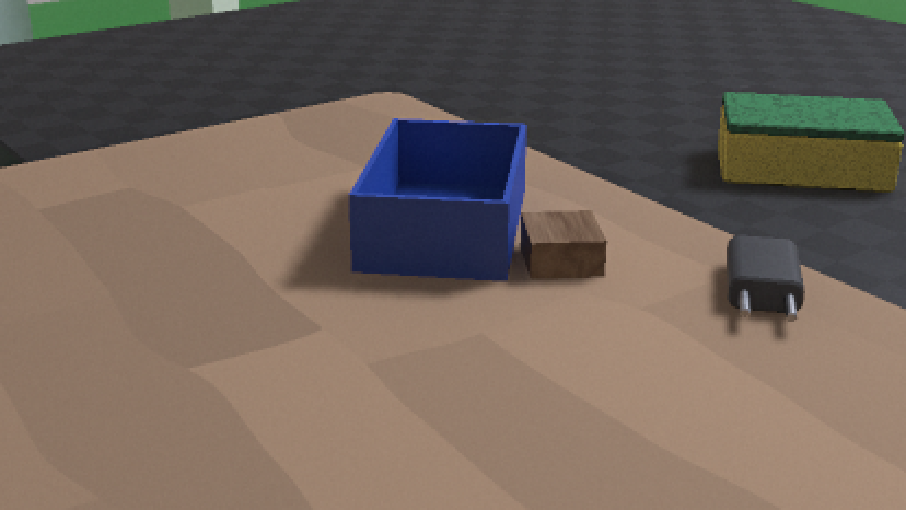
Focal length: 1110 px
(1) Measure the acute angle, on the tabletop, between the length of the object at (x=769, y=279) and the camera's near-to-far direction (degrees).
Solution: 12
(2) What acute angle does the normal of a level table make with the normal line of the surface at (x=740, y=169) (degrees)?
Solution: 88
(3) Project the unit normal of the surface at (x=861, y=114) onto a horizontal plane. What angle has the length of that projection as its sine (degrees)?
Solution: 0
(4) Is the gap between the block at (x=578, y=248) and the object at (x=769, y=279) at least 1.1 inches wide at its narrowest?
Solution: Yes.
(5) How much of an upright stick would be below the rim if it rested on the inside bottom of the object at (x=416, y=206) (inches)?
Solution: 1.4
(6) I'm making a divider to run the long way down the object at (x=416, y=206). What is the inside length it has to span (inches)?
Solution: 4.1
